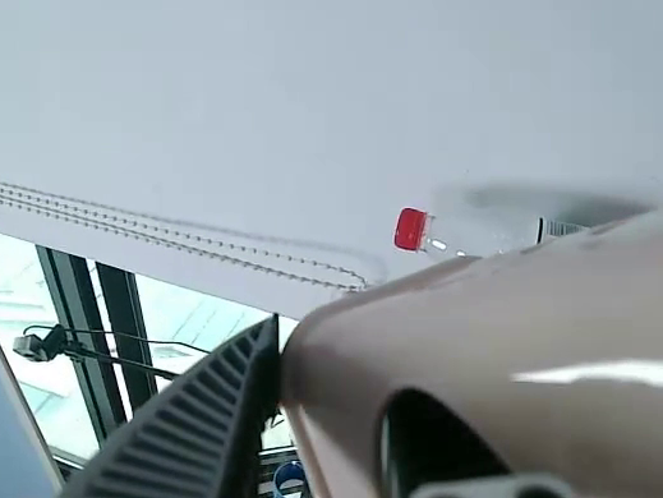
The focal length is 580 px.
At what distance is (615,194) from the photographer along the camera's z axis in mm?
378

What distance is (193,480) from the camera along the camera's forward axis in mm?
103

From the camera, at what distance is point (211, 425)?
119 millimetres

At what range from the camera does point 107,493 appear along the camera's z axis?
99 millimetres

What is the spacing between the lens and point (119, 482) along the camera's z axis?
0.334 ft

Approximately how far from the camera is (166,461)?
10.7 centimetres

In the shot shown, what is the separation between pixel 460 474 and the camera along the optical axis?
106mm

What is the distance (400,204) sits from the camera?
17.84 inches
